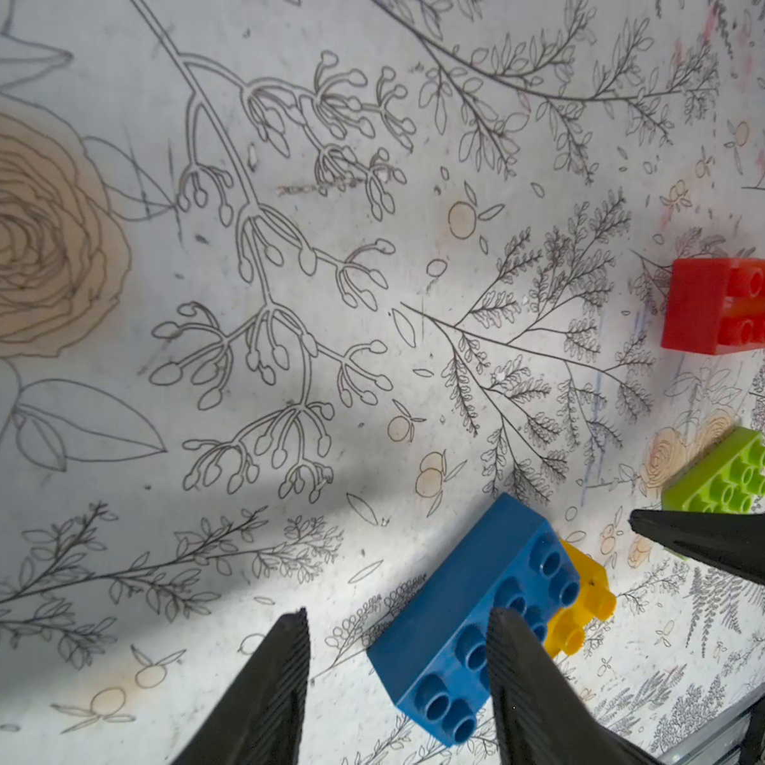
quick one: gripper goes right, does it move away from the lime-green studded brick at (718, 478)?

no

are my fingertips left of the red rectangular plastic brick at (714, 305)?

yes

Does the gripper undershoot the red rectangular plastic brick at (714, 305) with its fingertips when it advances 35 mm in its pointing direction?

yes

